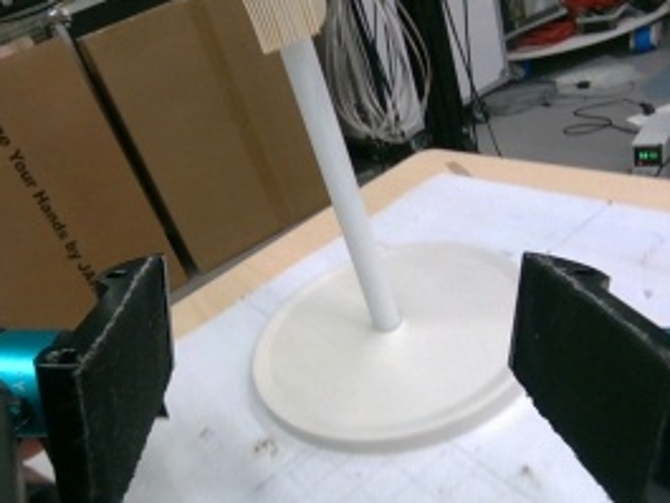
In this image, the depth of the surface at (x=653, y=66) is roughly 2.41 m.
Of the two, the surface at (x=87, y=6) and the surface at (x=565, y=211), the one nearest the camera is the surface at (x=565, y=211).
Seen from the camera, of the surface at (x=74, y=228) and the surface at (x=360, y=370) the further one is the surface at (x=74, y=228).
